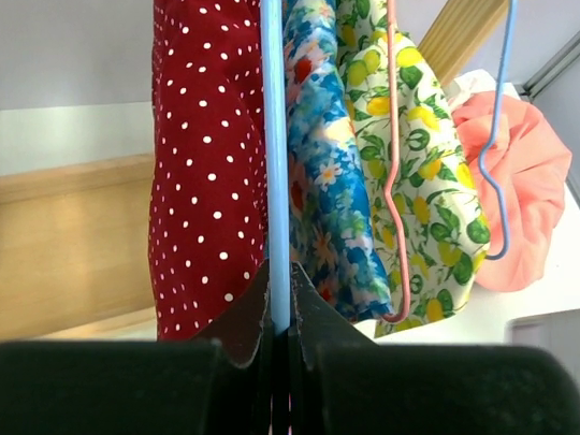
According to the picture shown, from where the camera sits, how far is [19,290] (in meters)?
0.540

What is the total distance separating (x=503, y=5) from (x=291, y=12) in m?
0.160

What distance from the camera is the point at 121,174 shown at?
1.986 ft

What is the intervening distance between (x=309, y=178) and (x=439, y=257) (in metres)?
0.131

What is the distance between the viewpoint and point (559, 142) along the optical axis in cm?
68.9

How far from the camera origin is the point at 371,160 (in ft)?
1.221

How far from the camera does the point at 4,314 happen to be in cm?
52.6

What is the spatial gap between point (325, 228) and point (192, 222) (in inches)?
5.01

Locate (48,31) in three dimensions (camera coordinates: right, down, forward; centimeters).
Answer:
(-31.3, -24.1, 53.5)

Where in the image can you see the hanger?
(276,113)

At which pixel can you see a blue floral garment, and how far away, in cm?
(316, 145), 30.6 cm

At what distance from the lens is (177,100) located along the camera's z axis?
21.1 centimetres

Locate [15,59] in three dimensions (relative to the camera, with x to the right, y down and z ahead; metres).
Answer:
(-0.374, -0.215, 0.563)

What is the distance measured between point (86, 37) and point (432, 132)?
1.576 ft

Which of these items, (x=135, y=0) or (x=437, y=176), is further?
(x=135, y=0)

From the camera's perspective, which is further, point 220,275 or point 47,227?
point 47,227

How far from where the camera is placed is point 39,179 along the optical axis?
0.564 meters

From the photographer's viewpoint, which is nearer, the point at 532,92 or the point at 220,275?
the point at 220,275

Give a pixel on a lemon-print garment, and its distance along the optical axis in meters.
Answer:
(418,167), 0.343 meters

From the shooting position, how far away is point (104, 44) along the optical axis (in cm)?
57.4
